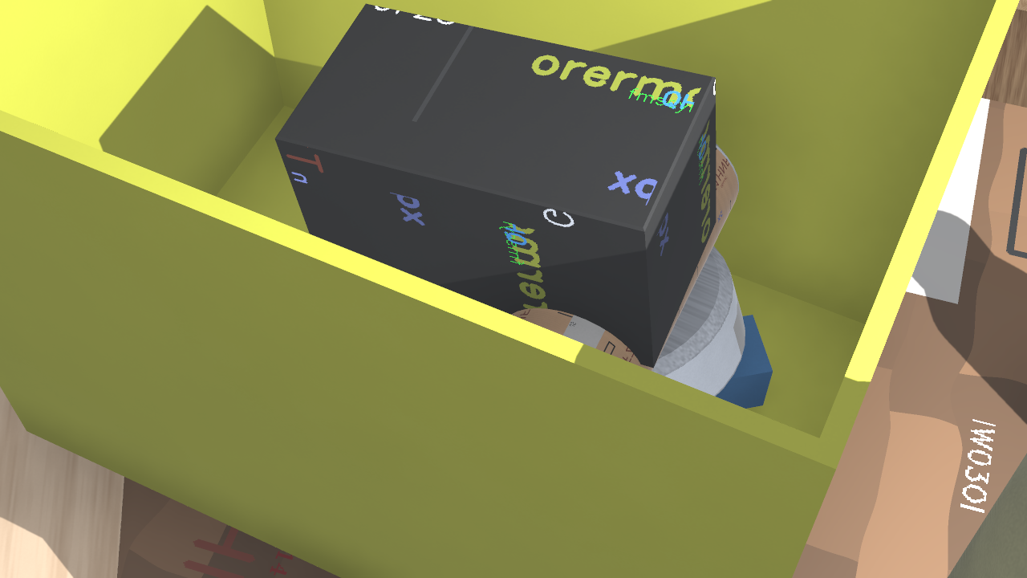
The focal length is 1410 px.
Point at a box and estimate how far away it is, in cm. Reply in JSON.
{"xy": [511, 169], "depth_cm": 43.5}
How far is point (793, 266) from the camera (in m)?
0.59
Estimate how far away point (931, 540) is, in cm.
54.7
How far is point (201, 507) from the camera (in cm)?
54.8
